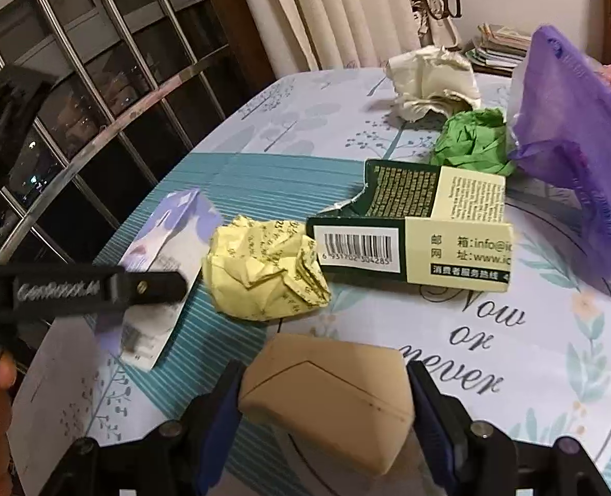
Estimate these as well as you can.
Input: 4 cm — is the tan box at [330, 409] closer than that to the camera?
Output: No.
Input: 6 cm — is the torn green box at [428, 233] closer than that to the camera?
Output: No.
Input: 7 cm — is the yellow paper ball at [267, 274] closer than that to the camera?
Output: No.
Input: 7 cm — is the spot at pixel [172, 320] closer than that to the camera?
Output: No.
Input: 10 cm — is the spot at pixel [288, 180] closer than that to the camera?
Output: No.
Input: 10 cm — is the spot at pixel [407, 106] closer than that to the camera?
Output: No.
